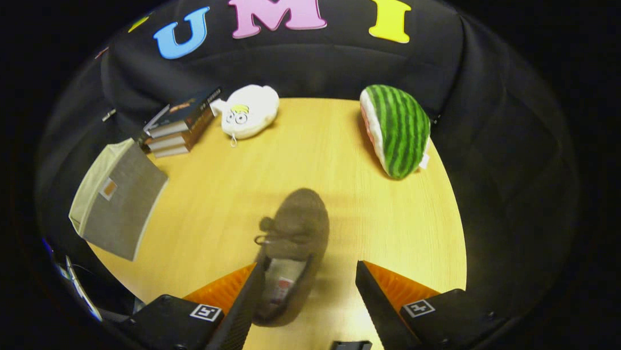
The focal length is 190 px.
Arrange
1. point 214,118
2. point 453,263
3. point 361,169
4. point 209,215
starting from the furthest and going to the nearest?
point 214,118 → point 361,169 → point 209,215 → point 453,263

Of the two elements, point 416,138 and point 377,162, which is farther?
point 377,162

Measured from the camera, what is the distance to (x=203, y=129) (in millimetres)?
550

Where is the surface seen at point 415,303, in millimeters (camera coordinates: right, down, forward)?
(52, 70, 59)

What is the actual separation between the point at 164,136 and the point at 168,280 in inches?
16.85

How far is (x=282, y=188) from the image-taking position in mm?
363

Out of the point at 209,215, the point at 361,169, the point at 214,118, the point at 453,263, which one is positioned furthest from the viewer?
the point at 214,118

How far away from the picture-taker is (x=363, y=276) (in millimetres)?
115

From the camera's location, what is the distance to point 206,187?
0.38 meters

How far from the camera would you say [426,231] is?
27.3 centimetres

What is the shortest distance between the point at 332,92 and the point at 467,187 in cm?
73.1

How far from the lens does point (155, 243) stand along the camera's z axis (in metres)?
0.28

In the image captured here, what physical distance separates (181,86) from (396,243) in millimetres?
1069

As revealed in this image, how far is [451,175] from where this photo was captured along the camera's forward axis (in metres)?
0.69

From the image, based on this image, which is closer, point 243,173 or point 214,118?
point 243,173

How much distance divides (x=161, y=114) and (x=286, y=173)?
52.2 centimetres

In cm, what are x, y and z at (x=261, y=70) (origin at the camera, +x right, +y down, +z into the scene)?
(-19.5, -49.4, 63.1)

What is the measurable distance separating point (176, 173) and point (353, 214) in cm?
47.7

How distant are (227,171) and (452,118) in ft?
2.98

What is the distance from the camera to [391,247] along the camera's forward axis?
0.857 ft

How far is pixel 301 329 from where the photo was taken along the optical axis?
0.17m

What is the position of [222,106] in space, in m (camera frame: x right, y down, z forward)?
(-0.244, -0.226, 0.454)
